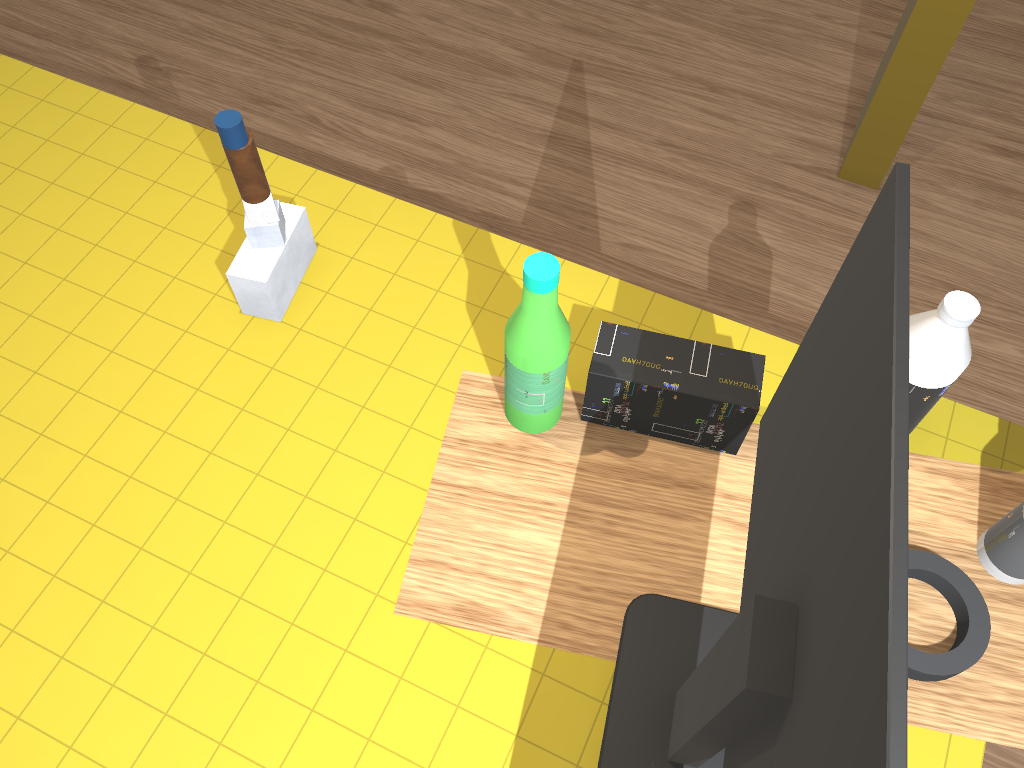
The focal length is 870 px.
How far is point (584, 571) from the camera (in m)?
0.807
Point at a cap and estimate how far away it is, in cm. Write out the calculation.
Position in the image: (231, 129)
Edges: (225, 110), (237, 148)
Apparent size = √((237 − 225)² + (148 − 110)²) = 40 px
True size ≈ 3.5 cm
Depth = focal length × true size / apparent size = 870 × 3.5 / 40 = 76.1 cm
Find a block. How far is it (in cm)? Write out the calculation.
Position in the image: (273, 268)
Edges: (245, 313), (298, 206)
Apparent size = √((298 − 245)² + (313 − 206)²) = 119 px
True size ≈ 12.9 cm
Depth = focal length × true size / apparent size = 870 × 12.9 / 119 = 94.3 cm
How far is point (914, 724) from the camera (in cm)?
74.0
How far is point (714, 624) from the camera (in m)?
0.773
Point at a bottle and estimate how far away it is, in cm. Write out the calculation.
Position in the image: (536, 349)
Edges: (505, 341), (569, 344)
Apparent size = √((569 − 505)² + (344 − 341)²) = 64 px
True size ≈ 5.7 cm
Depth = focal length × true size / apparent size = 870 × 5.7 / 64 = 77.5 cm
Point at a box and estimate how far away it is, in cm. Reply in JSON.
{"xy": [673, 388], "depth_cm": 80.3}
